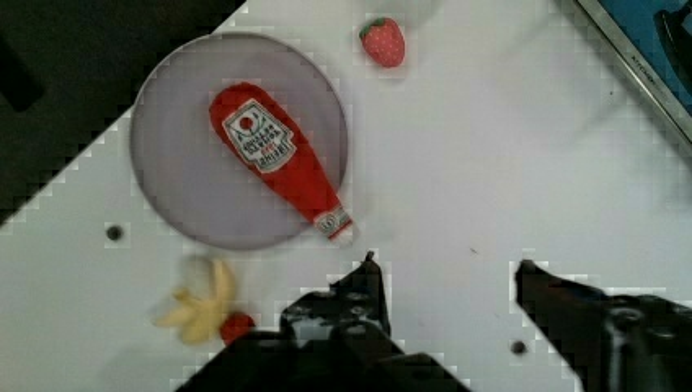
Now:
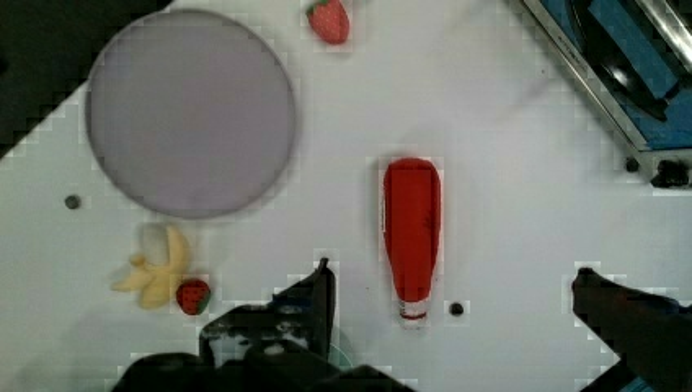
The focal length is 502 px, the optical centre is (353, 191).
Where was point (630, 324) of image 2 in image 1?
on the gripper
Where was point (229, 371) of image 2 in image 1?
on the gripper
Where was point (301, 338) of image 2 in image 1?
on the gripper
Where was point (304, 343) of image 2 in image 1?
on the gripper
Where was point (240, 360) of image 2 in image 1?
on the gripper
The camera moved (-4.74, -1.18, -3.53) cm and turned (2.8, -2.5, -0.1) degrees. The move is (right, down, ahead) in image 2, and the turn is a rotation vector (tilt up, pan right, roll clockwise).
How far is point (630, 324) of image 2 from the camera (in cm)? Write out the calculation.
Match in image 1: it moves with the camera, so can't triangulate
Estimated depth ≈ 13.8 cm
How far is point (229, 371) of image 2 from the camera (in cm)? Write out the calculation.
Match in image 1: it moves with the camera, so can't triangulate
Estimated depth ≈ 10.2 cm
